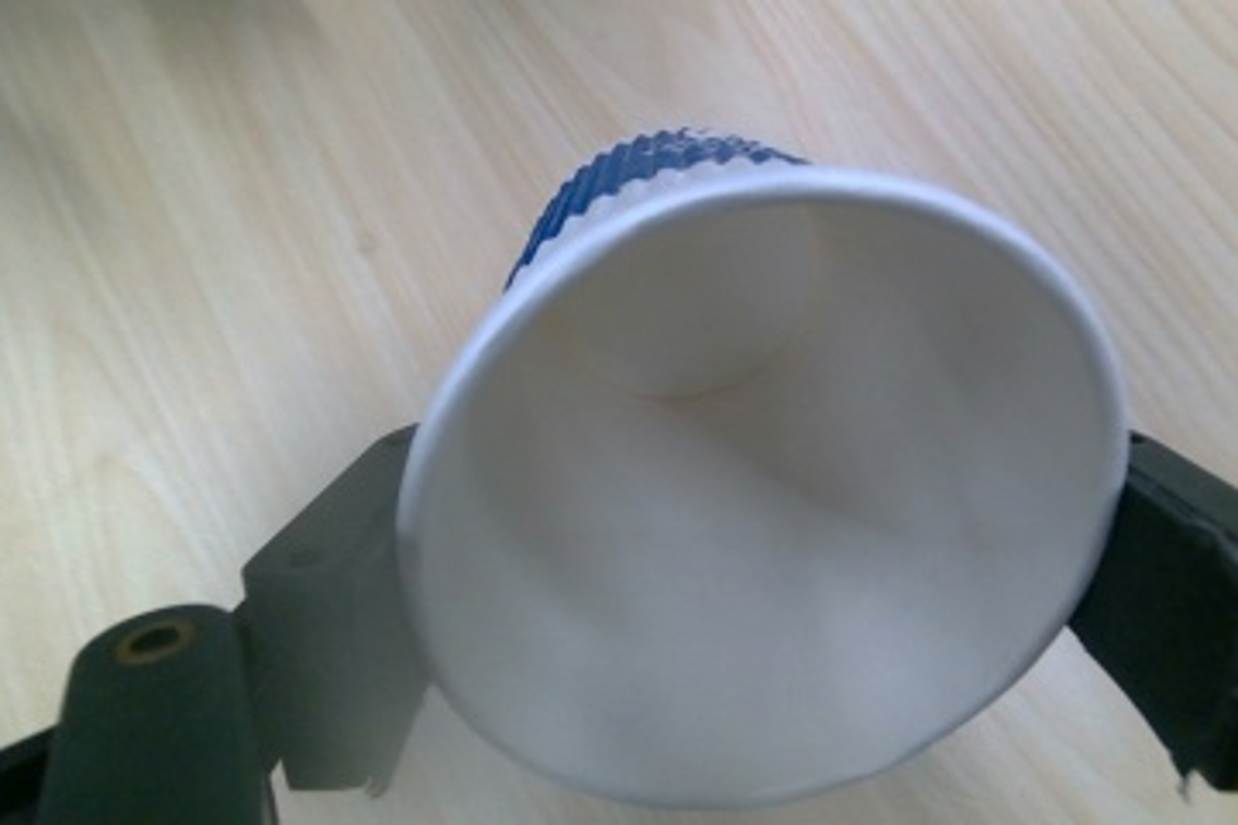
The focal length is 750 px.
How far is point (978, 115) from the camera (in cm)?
19.1
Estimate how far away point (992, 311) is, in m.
0.082
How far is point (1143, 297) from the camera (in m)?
0.178
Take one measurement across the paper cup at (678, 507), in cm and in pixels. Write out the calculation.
Real size ≈ 7.2 cm
Edge pixels: (406, 585), (1117, 382)
Size in the image = √((1117 - 406)² + (585 - 382)²) = 739 px
